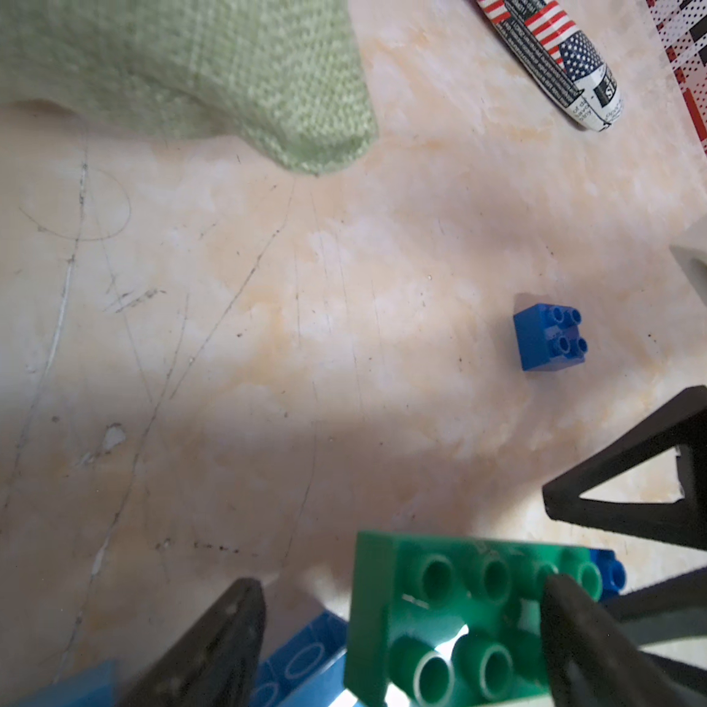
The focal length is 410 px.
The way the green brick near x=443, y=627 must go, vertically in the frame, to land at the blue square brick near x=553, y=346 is up.
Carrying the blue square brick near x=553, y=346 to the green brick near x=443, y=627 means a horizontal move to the left in the frame.
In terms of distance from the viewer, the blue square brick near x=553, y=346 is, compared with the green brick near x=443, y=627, farther.
